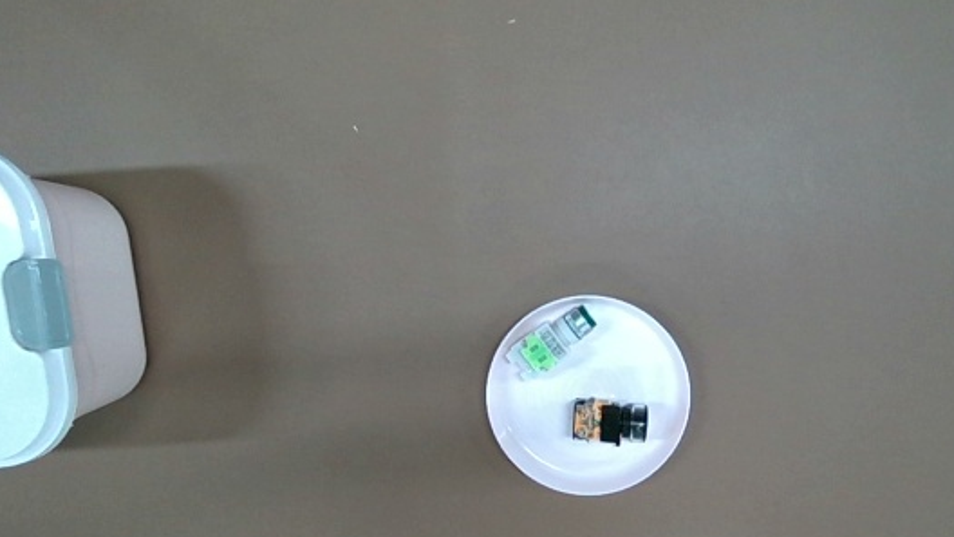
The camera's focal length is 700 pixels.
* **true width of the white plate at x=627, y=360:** 0.184 m.
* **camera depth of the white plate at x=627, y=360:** 0.643 m.
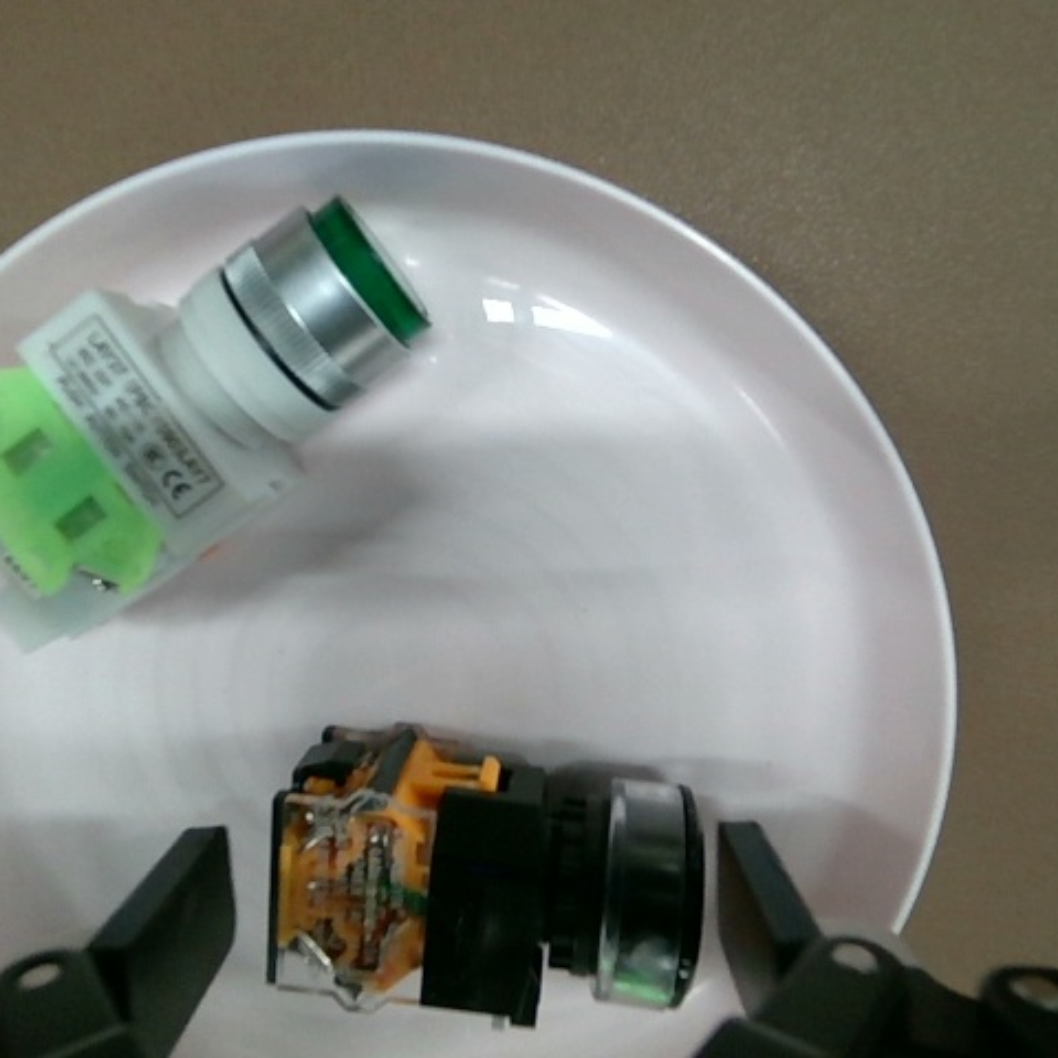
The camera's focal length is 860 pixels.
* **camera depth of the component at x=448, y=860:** 0.129 m.
